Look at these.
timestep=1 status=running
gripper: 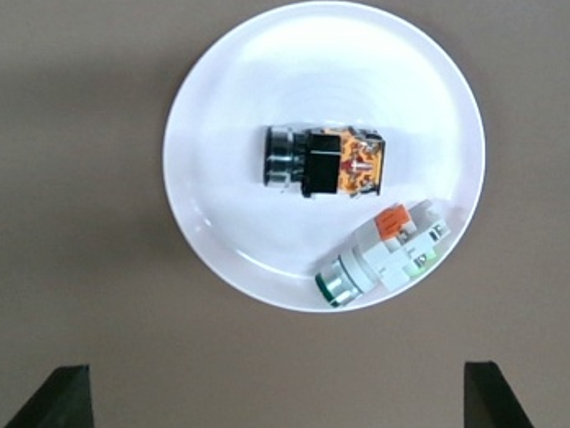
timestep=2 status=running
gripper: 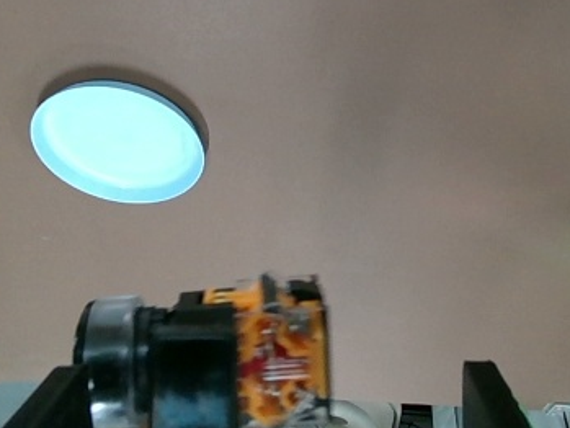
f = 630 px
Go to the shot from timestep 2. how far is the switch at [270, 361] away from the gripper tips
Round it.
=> 0.03 m
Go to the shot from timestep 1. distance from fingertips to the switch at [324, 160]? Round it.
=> 0.19 m
